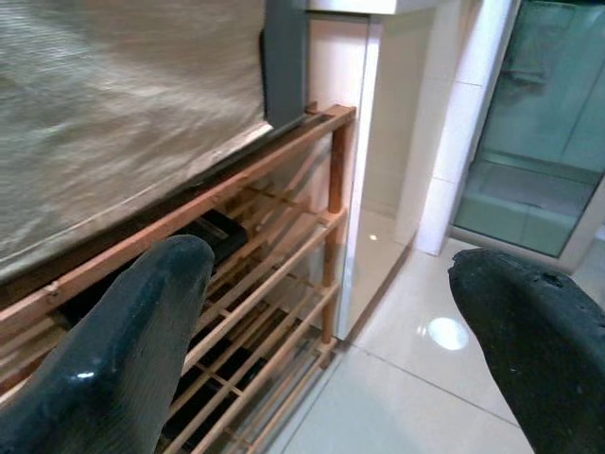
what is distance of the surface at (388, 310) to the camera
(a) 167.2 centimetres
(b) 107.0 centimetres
b

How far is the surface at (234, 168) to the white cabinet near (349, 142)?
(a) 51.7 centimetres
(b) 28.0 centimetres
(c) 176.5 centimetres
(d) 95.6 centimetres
b

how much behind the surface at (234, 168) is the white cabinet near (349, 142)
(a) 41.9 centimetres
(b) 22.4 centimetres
b

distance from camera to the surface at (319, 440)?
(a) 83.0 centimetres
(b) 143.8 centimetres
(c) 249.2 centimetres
a

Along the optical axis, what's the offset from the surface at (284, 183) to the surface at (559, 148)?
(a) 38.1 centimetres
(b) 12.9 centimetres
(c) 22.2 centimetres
a

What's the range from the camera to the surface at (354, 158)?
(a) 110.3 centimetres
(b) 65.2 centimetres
b

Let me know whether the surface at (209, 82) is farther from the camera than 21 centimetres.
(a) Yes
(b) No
a

